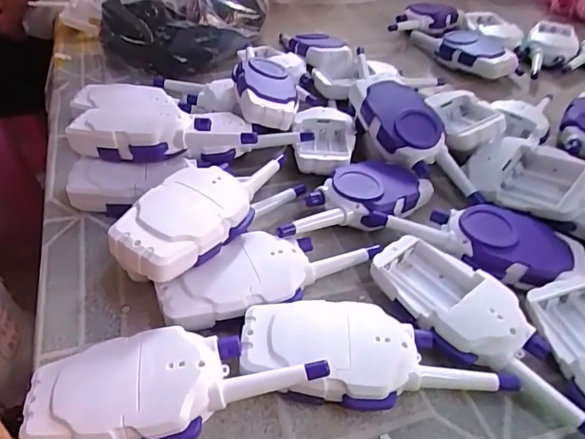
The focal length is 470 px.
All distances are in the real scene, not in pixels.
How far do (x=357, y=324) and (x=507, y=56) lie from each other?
418 mm

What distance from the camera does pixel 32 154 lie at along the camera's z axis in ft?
3.619

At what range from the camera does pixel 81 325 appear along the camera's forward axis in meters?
0.317

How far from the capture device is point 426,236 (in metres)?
0.361

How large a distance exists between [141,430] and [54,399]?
0.055 m

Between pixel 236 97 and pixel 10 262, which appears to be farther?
pixel 10 262

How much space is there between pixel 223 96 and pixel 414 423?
342mm

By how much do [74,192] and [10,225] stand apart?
3.108 ft

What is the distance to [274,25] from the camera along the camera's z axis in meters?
0.756

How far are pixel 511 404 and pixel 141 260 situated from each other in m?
0.244

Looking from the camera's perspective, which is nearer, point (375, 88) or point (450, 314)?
point (450, 314)

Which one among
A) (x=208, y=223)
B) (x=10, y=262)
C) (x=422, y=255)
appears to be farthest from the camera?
(x=10, y=262)

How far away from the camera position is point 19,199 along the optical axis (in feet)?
3.647

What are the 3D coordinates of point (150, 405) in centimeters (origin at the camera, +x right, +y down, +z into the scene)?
(-7.5, 9.8, 24.3)

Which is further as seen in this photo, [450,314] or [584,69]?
[584,69]

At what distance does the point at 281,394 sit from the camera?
0.289m

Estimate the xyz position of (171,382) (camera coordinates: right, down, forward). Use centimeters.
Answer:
(-6.6, 8.9, 25.1)

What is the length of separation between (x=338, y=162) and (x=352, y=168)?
0.014m

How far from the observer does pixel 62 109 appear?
1.675 ft

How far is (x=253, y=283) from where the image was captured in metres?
0.310

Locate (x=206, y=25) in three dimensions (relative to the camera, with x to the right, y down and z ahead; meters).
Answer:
(-0.096, -0.217, 0.516)

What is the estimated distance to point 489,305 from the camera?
12.00 inches

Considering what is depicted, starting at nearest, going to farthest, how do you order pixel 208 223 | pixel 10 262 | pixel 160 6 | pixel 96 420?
pixel 96 420, pixel 208 223, pixel 160 6, pixel 10 262
